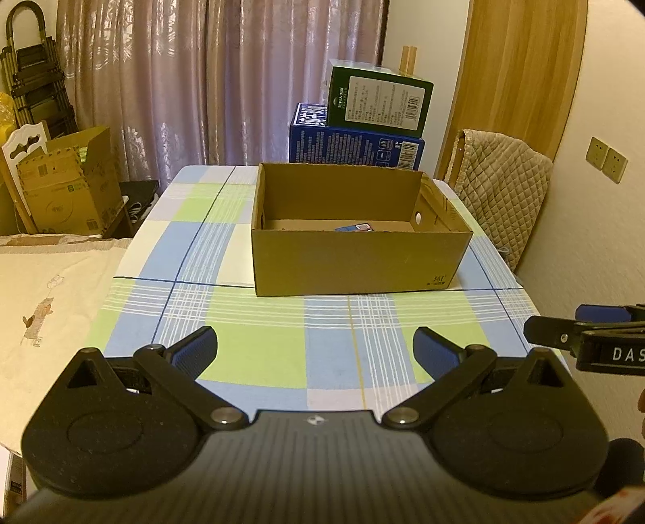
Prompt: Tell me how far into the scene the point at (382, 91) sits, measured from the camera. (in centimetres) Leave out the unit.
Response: 50.7

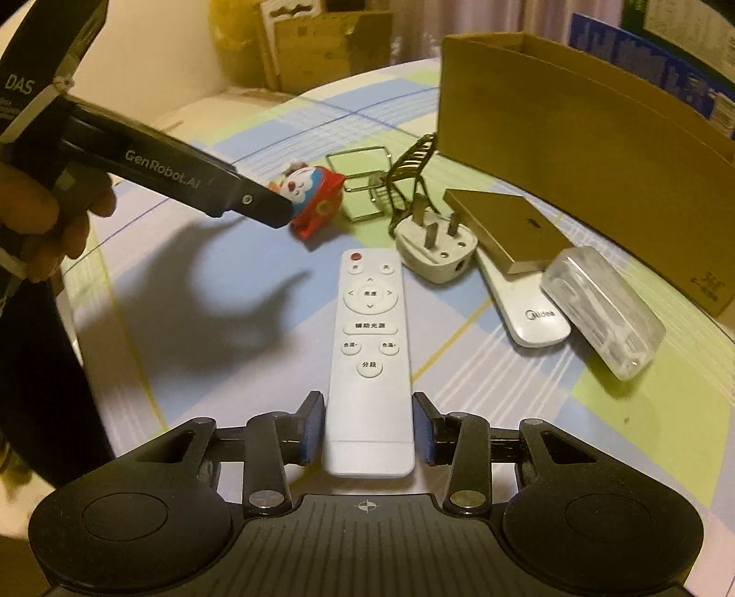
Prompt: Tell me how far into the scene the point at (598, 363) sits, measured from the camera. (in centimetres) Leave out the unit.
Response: 17.9

